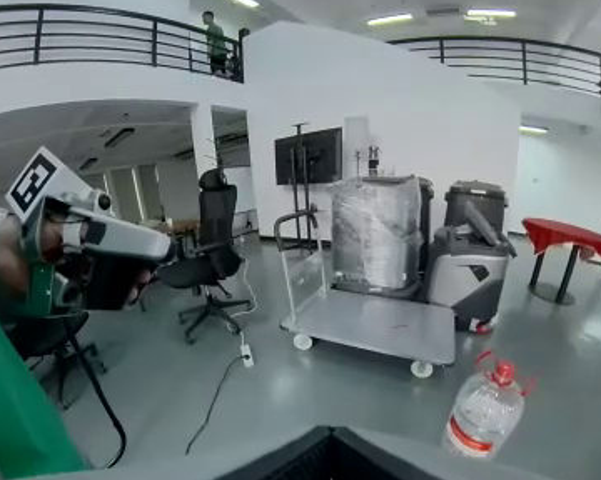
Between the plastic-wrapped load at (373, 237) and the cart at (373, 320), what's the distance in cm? ~65 cm
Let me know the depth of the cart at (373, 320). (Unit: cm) About 154 cm.
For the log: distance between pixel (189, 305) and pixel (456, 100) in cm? About 376 cm, straight-line.
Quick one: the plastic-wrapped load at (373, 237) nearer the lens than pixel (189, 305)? yep
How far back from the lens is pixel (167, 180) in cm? 749 cm from the camera.
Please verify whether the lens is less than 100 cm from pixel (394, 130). nope
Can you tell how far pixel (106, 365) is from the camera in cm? Maybe 155 cm.
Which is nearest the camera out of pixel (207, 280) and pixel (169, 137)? Pixel (207, 280), by the look of it.
